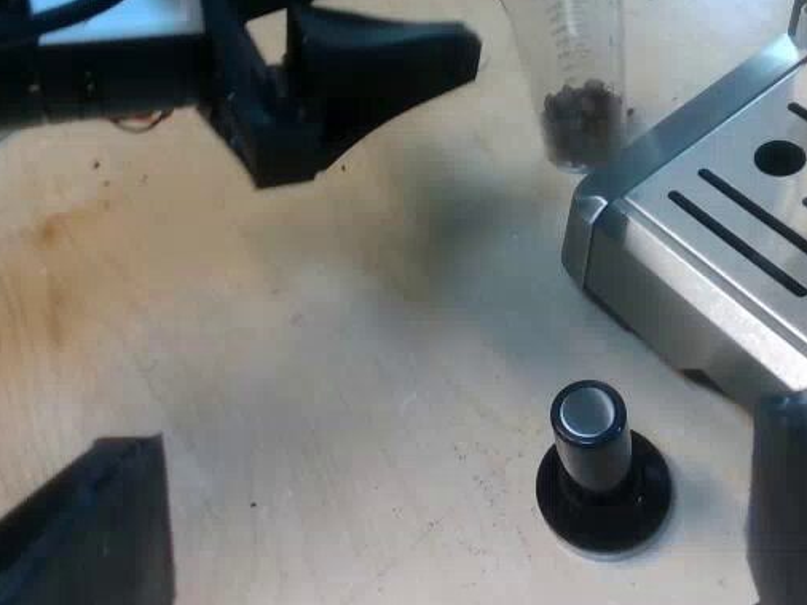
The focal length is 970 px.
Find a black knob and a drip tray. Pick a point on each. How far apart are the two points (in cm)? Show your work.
Black knob: pixel (605, 489), depth ~ 34.3 cm
Drip tray: pixel (771, 257), depth ~ 35.3 cm
Offset in the image plane ~ 10.2 cm
Depth offset = 35.3 - 34.3 = 1.0 cm
Total distance = sqrt(offset in the image plane**2 + depth offset**2) = sqrt(10.2**2 + 1.0**2) = 10.2 cm
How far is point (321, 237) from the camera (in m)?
0.48
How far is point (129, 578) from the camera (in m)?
0.10
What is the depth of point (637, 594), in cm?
35.0
